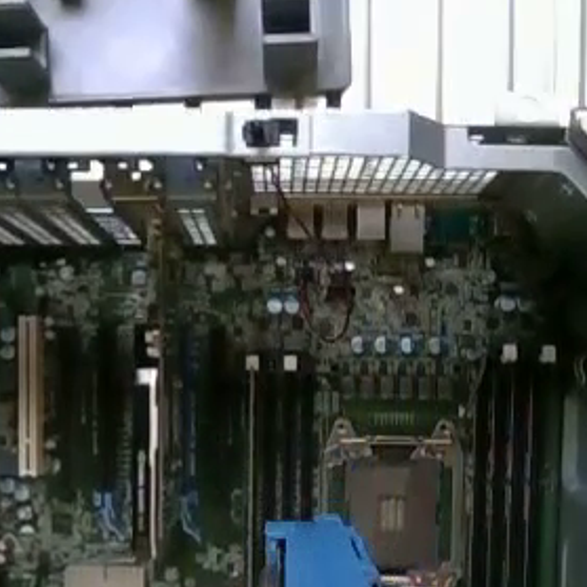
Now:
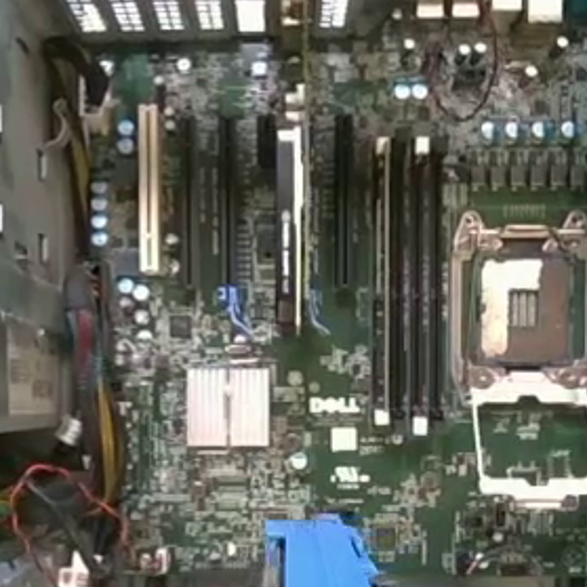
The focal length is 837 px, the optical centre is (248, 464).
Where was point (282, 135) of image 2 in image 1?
[139, 378]
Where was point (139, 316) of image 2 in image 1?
[22, 513]
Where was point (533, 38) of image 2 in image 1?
[402, 257]
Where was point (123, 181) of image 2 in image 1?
[6, 383]
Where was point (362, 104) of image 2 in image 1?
[238, 312]
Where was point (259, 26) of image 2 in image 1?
[136, 240]
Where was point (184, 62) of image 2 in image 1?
[66, 269]
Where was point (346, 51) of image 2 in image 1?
[223, 261]
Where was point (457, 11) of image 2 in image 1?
[326, 234]
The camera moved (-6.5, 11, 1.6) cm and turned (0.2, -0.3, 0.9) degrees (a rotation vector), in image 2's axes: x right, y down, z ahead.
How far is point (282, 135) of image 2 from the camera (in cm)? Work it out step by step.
In image 1: (139, 378)
Lens distortion: small
With the camera's turn undone = (139, 378) rotated by (-0.2, 0.3, -0.9) degrees = (142, 383)
Shift in y = 383 - 135 = 248 px
Pixels from centre = 383 - 464 = -81 px
Depth = (focal length × move down - pixels from centre × move ahead) / shift = (837 × 11 - (-81) × 1.6) / 248 = (9207 - (-129.6)) / 248 = 9336.6 / 248 = 37.6 cm
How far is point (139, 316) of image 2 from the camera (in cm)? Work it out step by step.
In image 1: (22, 513)
Lens distortion: small
With the camera's turn undone = (22, 513) rotated by (-0.2, 0.3, -0.9) degrees = (27, 519)
Shift in y = 519 - 316 = 203 px
Pixels from centre = 519 - 464 = 55 px
Depth = (focal length × move down - pixels from centre × move ahead) / shift = (837 × 11 - 55 × 1.6) / 203 = (9207 - 88) / 203 = 9119 / 203 = 44.9 cm
